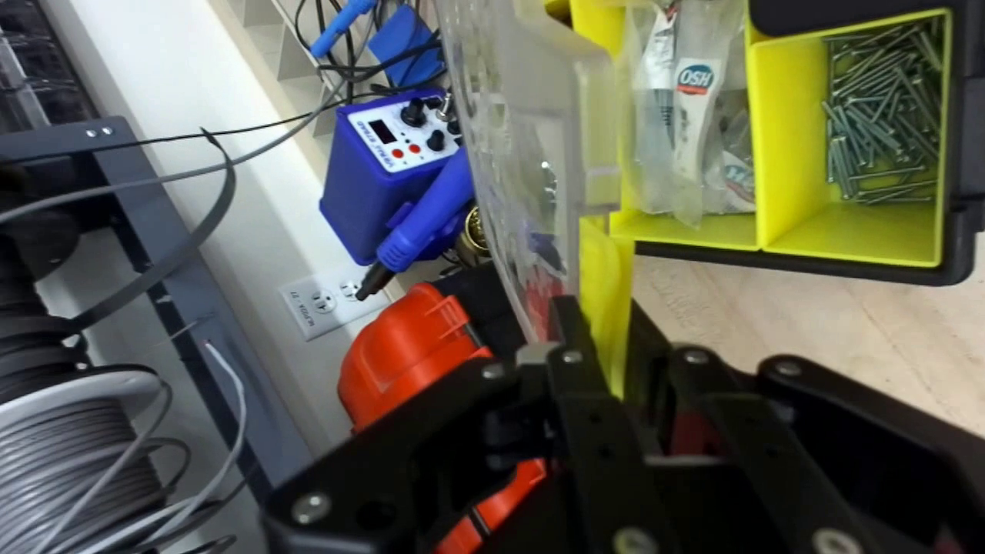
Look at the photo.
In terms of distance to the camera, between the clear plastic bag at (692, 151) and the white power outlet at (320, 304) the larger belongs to the white power outlet.
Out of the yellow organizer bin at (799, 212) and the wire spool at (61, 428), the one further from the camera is the wire spool.
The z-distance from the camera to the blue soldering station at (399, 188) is 21.2 inches.
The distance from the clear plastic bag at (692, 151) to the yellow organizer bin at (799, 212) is 2.9 inches.
